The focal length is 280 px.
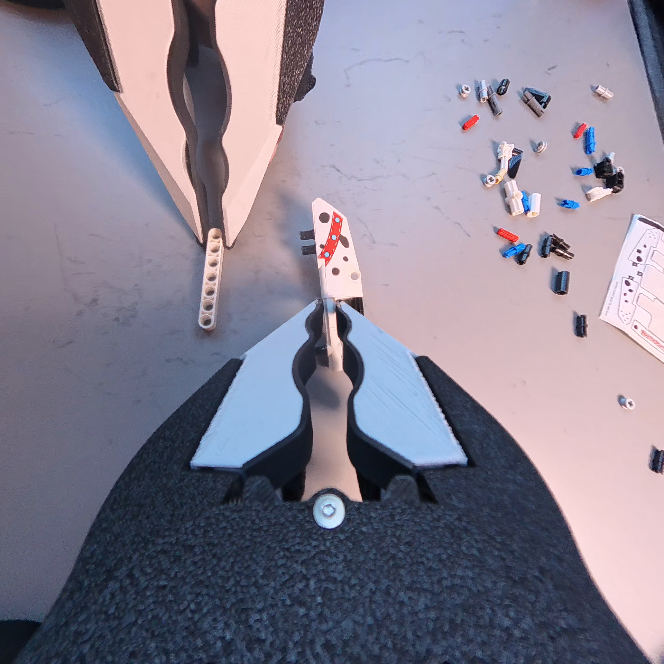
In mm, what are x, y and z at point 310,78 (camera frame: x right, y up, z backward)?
(-15, 168, -184)

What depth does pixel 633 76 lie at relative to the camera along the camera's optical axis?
0.27 metres

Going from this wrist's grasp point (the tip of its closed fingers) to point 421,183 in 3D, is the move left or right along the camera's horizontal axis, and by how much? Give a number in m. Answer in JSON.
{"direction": "right", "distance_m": 0.062}

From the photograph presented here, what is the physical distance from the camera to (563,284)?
19.7 centimetres

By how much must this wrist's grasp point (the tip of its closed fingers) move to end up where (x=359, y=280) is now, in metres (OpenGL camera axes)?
(0.016, 0.014, -0.003)

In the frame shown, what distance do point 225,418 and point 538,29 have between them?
1.324 feet

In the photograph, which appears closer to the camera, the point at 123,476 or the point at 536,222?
the point at 123,476

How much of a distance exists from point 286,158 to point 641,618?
35.9cm

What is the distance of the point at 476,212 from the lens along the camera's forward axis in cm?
20.0

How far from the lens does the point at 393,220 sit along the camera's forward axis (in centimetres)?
18.5

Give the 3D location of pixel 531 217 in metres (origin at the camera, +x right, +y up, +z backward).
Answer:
(0.150, 0.087, -0.210)

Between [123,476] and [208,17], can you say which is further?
[208,17]

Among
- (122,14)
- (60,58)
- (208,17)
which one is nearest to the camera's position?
(122,14)

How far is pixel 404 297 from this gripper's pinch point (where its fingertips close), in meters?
0.05

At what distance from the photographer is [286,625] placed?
0.04 m

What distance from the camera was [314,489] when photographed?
0.15m

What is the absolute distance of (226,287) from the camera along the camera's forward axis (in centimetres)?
15.5

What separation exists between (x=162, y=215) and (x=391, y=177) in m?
0.14

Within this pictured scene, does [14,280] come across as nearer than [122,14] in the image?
No

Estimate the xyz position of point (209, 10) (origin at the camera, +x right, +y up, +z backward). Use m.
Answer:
(-0.053, 0.138, -0.120)

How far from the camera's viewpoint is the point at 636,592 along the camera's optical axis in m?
0.17

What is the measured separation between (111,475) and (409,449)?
5.55 inches

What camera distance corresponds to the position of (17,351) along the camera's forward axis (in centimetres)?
13.0

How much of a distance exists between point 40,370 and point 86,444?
4.1 cm

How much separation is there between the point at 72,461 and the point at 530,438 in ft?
0.82

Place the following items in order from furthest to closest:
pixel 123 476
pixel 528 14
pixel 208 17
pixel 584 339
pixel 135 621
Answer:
pixel 528 14, pixel 584 339, pixel 208 17, pixel 123 476, pixel 135 621

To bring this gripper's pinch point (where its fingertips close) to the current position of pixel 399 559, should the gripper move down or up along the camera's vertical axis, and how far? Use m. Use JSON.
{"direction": "down", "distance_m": 0.052}
